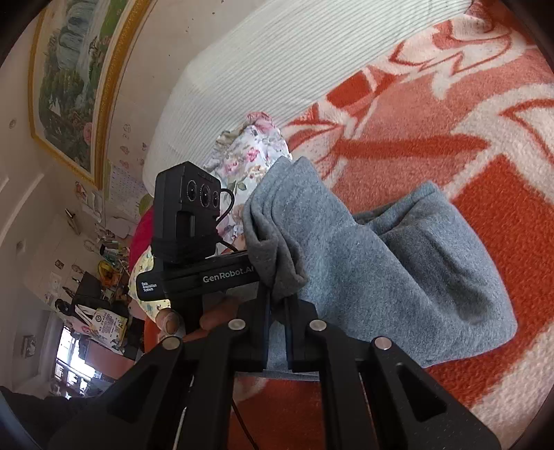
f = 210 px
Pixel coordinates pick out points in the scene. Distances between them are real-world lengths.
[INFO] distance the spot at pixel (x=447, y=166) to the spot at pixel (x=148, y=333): 1.045 metres
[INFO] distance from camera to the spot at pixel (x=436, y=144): 0.198 metres
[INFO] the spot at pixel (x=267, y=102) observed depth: 0.497 metres
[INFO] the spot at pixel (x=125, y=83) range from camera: 0.624 metres
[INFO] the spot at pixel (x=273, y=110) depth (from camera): 0.514 metres
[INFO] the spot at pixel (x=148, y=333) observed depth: 0.703 metres
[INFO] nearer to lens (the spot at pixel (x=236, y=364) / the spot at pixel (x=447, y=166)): the spot at pixel (x=236, y=364)
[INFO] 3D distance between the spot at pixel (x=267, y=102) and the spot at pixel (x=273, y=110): 0.027 metres
